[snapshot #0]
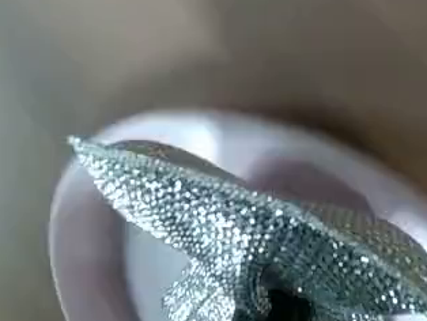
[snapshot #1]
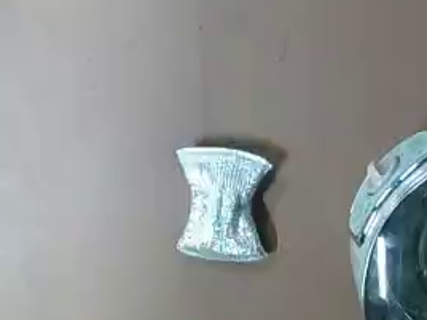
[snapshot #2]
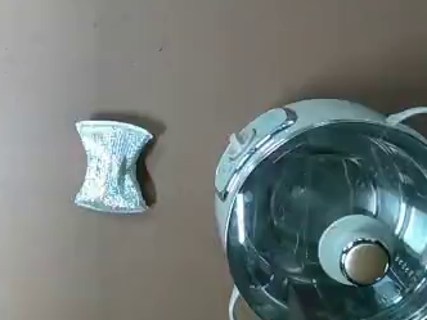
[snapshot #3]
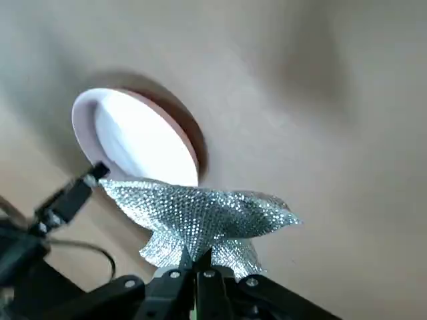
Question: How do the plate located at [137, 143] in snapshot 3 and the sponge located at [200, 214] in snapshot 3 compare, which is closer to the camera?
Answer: the sponge

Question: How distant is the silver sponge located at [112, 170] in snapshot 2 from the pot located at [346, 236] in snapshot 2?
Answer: 29 cm

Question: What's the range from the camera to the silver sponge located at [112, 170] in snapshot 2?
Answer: 61 cm

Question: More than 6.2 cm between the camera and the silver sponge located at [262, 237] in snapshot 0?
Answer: yes

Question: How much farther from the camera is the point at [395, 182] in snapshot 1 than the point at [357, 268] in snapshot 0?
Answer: 36 cm

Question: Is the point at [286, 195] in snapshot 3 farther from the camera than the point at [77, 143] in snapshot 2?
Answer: no

